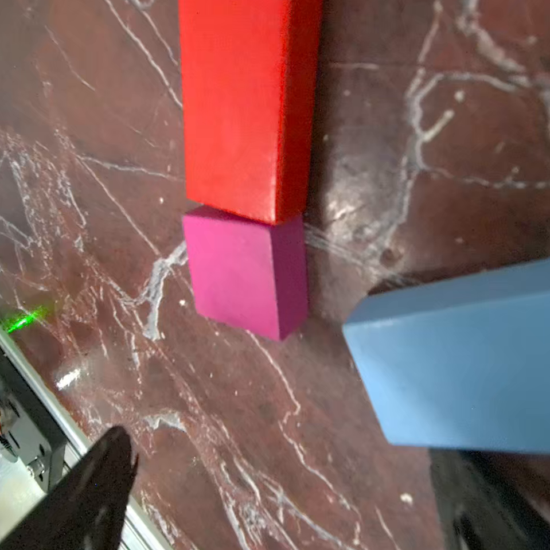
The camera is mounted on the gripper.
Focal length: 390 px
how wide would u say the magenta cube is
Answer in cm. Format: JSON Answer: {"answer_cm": 3.3}
